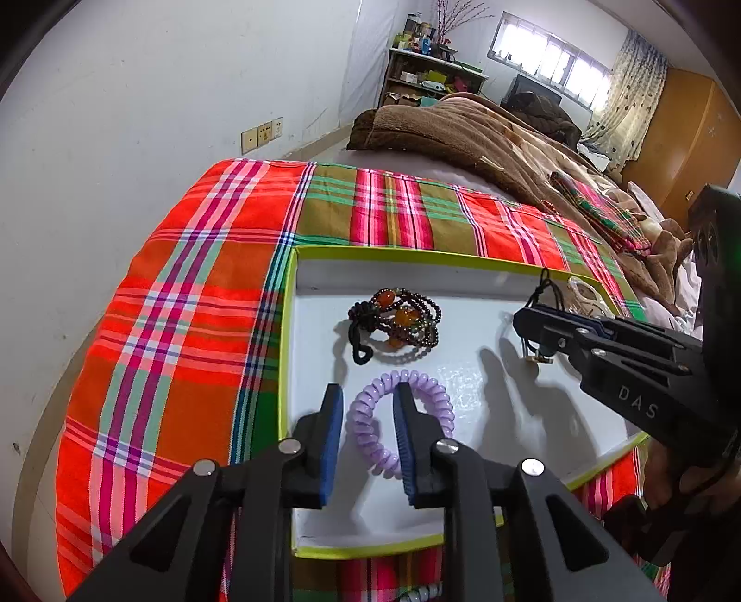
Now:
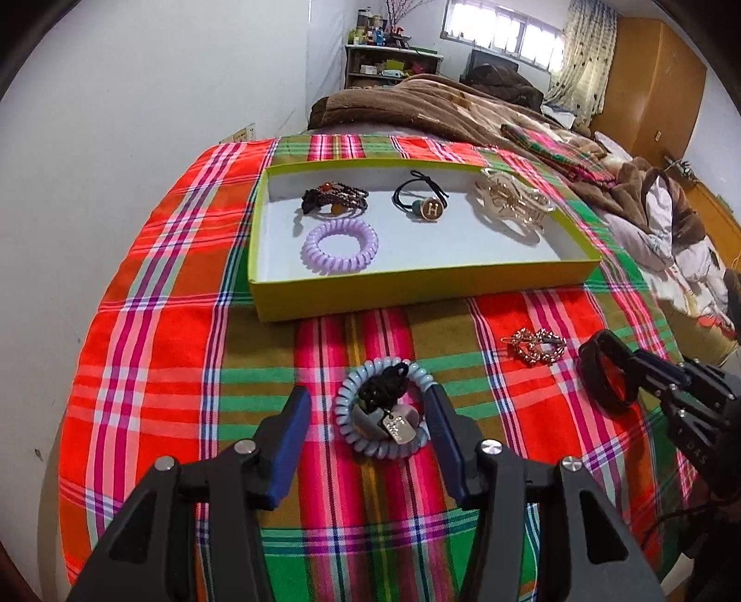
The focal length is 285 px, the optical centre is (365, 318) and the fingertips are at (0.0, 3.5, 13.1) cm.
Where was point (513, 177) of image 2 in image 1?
[599, 294]
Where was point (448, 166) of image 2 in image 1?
[537, 269]
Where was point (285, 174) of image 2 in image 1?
[323, 260]
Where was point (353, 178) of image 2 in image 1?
[420, 275]
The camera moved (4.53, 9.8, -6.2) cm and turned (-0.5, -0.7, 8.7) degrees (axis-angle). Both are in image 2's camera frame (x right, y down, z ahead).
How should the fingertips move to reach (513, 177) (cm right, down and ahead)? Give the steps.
Same point in image 1: (599, 294)
Lens distortion: too large to triangulate
Depth by eye ≈ 24.6 cm
Right of the camera ≈ 15.6 cm
Down from the camera ≈ -15.0 cm
Offset = (right, down, depth) - fingertips = (15.6, -15.0, 24.6) - (0.0, 3.5, 13.1) = (15.6, -18.5, 11.5) cm
Would the fingertips close on that exact spot? no
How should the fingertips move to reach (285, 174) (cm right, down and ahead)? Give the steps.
Same point in image 1: (323, 260)
Lens distortion: too large to triangulate
Depth by eye ≈ 22.6 cm
Right of the camera ≈ -7.2 cm
Down from the camera ≈ -12.9 cm
Offset = (right, down, depth) - fingertips = (-7.2, -12.9, 22.6) - (0.0, 3.5, 13.1) = (-7.2, -16.4, 9.5) cm
Would the fingertips close on that exact spot? no
